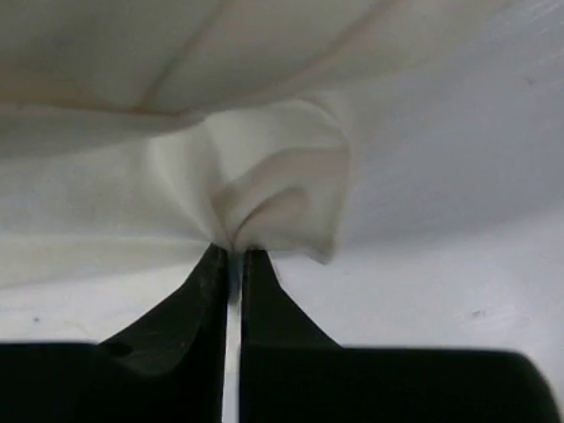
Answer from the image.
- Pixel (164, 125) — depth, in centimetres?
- 12.1 cm
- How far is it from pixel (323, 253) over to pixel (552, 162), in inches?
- 2.4 in
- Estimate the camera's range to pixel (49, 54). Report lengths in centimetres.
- 10.3 cm
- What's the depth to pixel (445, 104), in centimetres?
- 11.2 cm
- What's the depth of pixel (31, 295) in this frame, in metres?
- 0.172 m
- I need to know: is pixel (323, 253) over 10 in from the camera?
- no
